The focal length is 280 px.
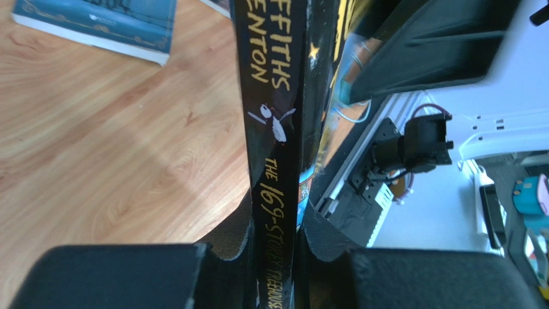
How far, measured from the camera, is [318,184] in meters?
0.472

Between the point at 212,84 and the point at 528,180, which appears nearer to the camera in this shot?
the point at 212,84

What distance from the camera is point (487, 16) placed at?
124mm

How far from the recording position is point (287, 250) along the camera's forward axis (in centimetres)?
9.7

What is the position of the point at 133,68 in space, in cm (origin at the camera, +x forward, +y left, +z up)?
(34.2, 17.2, 10.5)

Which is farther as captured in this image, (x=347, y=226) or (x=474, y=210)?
(x=474, y=210)

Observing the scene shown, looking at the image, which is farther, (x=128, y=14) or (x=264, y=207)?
(x=128, y=14)

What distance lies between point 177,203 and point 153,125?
0.099 metres

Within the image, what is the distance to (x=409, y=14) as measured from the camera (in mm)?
111

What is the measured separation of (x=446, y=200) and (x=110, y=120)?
0.733m

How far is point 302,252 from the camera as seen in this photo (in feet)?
0.222

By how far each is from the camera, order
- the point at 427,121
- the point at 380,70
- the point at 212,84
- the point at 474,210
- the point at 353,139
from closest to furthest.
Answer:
the point at 380,70 → the point at 212,84 → the point at 427,121 → the point at 353,139 → the point at 474,210

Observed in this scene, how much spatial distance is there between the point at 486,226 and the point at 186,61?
2.739 feet

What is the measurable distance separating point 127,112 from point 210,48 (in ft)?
0.502

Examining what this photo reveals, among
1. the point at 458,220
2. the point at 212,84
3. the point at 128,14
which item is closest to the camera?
the point at 128,14

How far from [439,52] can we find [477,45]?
2.3cm

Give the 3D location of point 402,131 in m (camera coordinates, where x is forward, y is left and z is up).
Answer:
(0.637, -0.294, 0.053)

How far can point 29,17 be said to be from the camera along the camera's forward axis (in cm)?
28.2

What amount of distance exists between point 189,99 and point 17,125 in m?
0.176

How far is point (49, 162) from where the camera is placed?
28.1cm

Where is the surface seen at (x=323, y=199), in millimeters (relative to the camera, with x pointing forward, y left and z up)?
(469, -83, -76)

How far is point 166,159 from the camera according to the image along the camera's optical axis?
342 millimetres

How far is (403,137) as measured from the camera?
0.499 meters
